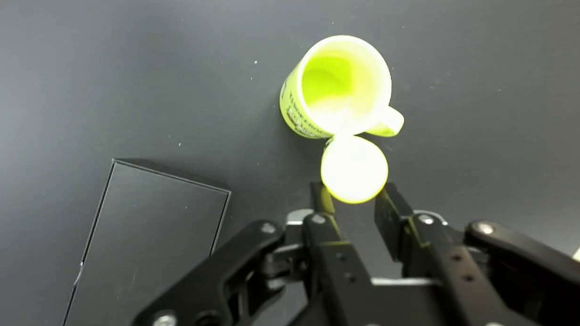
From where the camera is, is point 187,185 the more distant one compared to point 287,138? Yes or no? No.
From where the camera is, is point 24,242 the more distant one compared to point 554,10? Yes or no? No.
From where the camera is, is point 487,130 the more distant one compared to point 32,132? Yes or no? Yes.
